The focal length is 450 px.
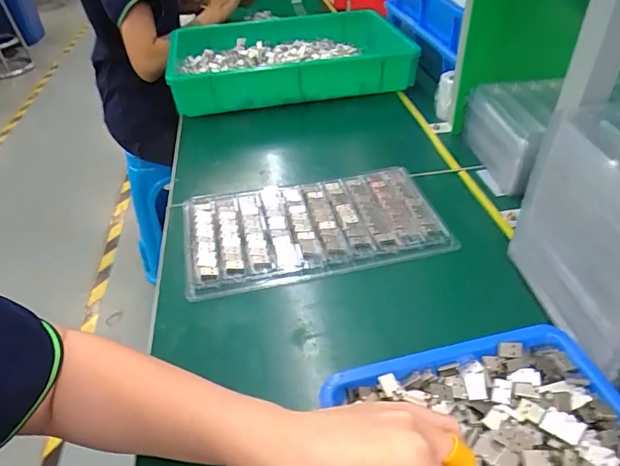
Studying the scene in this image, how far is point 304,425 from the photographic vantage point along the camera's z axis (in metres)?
0.269

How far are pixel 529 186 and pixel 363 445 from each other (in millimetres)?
305

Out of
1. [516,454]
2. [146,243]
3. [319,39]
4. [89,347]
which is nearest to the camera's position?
[516,454]

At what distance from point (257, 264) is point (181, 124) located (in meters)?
0.428

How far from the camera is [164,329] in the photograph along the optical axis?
1.416 feet

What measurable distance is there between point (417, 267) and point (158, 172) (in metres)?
0.995

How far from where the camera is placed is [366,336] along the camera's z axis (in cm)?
42.7

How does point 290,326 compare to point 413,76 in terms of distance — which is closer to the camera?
point 290,326

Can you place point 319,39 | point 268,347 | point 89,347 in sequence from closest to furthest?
point 89,347 < point 268,347 < point 319,39

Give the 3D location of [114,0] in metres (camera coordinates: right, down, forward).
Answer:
(-0.433, -0.515, 1.007)

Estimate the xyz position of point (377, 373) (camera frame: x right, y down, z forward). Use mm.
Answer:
(53, 112, 361)

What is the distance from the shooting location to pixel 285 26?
924mm

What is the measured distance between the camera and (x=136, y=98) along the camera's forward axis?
1.120 meters

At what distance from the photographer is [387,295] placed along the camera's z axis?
0.457 m

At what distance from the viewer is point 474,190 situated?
603mm

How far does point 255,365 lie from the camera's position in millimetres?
409

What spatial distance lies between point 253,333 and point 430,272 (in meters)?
0.195

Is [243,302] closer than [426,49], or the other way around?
[243,302]

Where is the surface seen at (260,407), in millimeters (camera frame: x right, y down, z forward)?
(-32, 111, 288)

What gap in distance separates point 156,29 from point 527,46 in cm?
79.9

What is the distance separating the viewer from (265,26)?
37.48 inches

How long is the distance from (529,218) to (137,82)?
3.154ft

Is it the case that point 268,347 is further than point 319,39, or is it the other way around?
point 319,39
